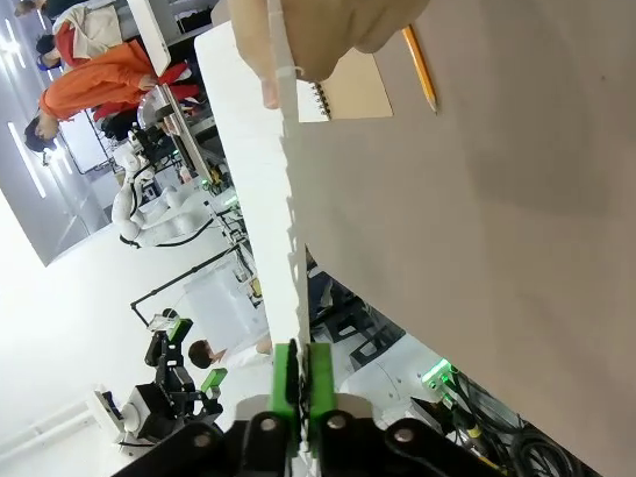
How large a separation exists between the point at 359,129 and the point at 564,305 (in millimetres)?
291

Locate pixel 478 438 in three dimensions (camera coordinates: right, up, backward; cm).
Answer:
(35.6, -43.6, -81.4)

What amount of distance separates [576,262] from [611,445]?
0.652 feet

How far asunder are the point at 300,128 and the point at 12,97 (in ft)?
16.135

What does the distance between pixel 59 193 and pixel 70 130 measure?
3.092ft

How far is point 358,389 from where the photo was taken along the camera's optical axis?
0.847 m

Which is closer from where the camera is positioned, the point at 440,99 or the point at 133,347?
the point at 440,99

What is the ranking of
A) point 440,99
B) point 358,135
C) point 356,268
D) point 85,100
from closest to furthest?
point 440,99 < point 358,135 < point 356,268 < point 85,100

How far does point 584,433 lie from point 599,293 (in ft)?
0.594

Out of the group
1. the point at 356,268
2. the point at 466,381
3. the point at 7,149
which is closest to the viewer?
the point at 356,268

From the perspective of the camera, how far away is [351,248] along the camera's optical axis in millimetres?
707

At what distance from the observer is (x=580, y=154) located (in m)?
0.226

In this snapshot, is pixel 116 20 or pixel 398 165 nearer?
pixel 398 165

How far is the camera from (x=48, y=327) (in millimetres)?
3696

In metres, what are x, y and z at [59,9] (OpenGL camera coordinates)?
(-2.301, 2.082, -2.904)

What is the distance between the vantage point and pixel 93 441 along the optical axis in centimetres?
404.6

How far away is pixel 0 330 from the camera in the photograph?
3.464 metres

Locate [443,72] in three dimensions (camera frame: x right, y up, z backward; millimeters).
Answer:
(98, 130, -304)

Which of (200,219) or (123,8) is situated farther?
(123,8)

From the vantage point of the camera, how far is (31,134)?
205.4 centimetres

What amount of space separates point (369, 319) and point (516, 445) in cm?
276.2

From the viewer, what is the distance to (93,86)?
1981 millimetres

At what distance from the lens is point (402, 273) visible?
56.4 cm
